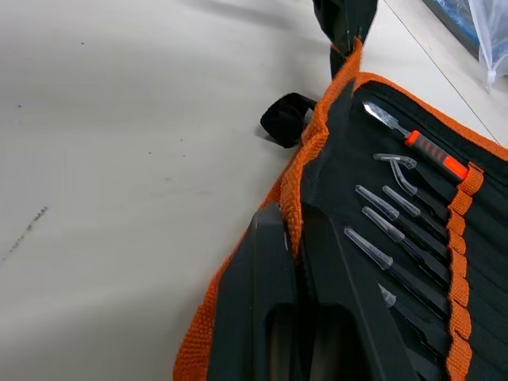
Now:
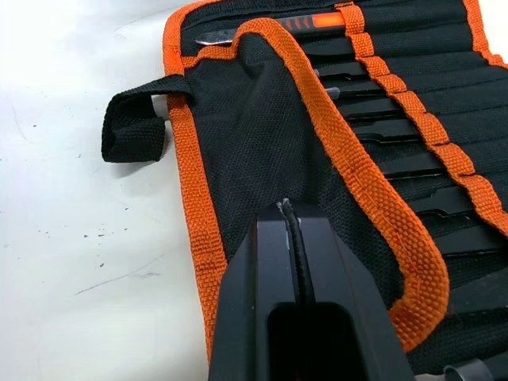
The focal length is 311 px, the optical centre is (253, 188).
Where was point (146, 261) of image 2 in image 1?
[199, 187]
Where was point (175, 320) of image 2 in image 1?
[225, 232]
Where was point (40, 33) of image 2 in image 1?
out of view
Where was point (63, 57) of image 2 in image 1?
out of view
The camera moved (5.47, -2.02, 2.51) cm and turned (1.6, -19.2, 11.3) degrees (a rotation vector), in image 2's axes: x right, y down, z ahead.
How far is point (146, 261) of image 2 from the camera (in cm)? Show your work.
Match in image 1: (199, 187)
Lens distortion: small
Corrected for the turn = (199, 187) rotated by (-1.6, 19.2, -11.3) degrees = (305, 196)
Parallax in x = 305 − 146 = 159 px
Pixels from centre = 305 − 253 = 52 px
Depth = (focal length × move right − pixels from centre × move ahead) ÷ parallax = (311 × 5.47 − 52 × 2.51) ÷ 159 = (1701.17 − 130.52) ÷ 159 = 1570.65 ÷ 159 = 9.9 cm
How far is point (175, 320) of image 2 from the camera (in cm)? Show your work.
Match in image 1: (225, 232)
Lens distortion: small
Corrected for the turn = (225, 232) rotated by (-1.6, 19.2, -11.3) degrees = (341, 237)
Parallax in x = 341 − 175 = 166 px
Pixels from centre = 341 − 253 = 88 px
Depth = (focal length × move right − pixels from centre × move ahead) ÷ parallax = (311 × 5.47 − 88 × 2.51) ÷ 166 = (1701.17 − 220.88) ÷ 166 = 1480.29 ÷ 166 = 8.9 cm
